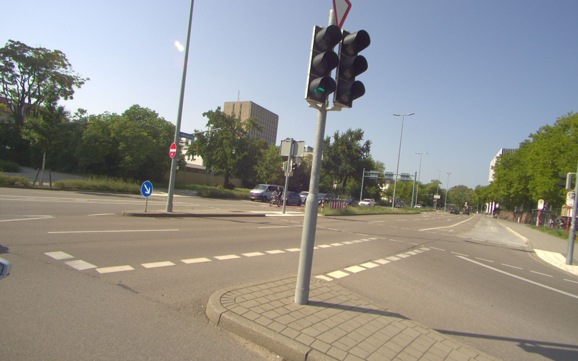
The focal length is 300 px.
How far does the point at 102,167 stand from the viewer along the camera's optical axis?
121ft

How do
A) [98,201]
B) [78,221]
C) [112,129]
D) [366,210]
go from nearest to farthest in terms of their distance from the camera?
[78,221], [98,201], [366,210], [112,129]

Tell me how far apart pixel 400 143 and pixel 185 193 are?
86.9 feet

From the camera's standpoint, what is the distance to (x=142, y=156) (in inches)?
1116

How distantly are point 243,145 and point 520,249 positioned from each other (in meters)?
34.7

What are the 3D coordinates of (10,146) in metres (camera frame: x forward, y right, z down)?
(41.46, -39.06, -5.73)

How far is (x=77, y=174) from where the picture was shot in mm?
33976

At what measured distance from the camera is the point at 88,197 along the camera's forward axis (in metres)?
16.9

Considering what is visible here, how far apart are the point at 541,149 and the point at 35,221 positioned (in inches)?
2368

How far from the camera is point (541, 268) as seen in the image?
939cm

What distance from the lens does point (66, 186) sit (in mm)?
20530

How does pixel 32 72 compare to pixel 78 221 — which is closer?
pixel 78 221

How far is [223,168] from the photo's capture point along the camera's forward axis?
4543 cm

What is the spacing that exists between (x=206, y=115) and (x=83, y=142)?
20.3m

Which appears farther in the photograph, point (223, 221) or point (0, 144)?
point (0, 144)

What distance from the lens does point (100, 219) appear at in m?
9.08

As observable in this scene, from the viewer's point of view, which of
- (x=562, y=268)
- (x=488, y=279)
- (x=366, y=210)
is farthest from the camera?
(x=366, y=210)

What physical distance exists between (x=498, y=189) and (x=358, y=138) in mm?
33188

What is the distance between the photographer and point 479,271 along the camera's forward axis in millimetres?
7665

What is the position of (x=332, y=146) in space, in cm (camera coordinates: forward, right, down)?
(7934, 1132, -1068)

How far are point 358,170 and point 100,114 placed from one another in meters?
61.3

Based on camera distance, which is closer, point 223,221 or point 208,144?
point 223,221

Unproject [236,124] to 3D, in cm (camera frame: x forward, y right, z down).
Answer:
(4777, -866, -1000)
